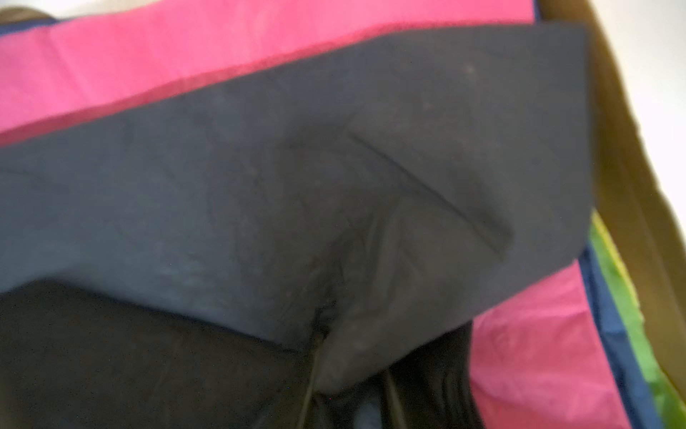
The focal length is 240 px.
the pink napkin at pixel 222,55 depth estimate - 0.072 m
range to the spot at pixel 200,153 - 0.073 m
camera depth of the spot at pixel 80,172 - 0.074 m
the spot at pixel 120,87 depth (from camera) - 0.073 m
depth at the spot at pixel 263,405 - 0.074 m
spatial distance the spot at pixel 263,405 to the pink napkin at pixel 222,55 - 0.101 m
